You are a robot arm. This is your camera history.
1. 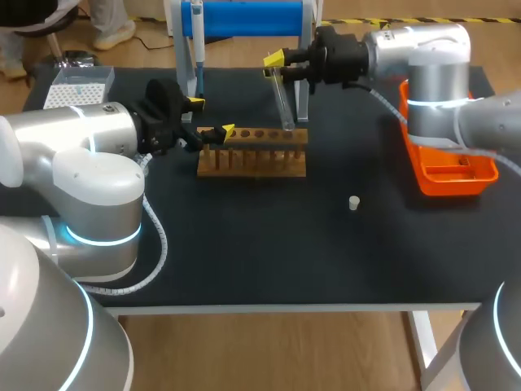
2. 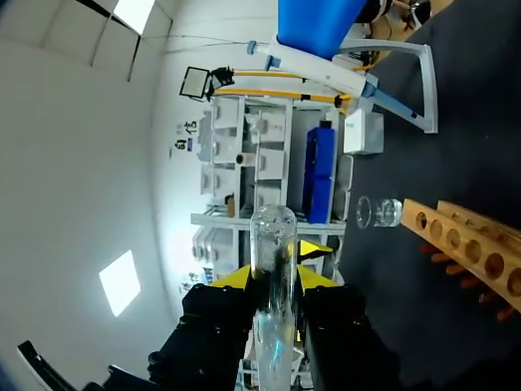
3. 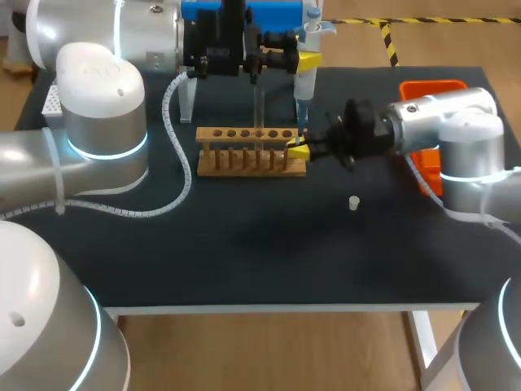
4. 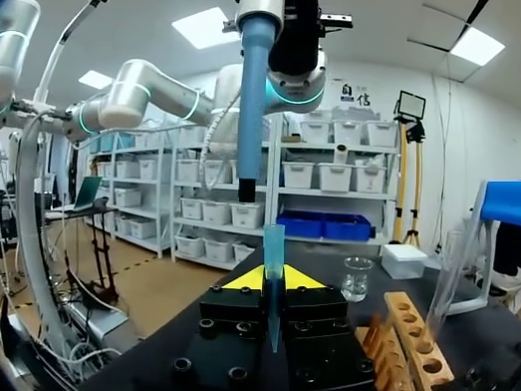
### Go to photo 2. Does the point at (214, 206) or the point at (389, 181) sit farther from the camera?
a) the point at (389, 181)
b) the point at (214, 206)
b

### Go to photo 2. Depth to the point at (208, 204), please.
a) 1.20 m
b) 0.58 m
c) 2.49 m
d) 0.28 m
c

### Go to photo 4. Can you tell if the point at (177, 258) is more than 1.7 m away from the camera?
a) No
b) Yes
b

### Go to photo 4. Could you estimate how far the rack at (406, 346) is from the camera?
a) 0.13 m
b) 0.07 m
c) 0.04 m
a

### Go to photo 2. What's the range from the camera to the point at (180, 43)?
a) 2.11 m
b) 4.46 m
a

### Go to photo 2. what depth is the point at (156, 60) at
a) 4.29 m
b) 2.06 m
b

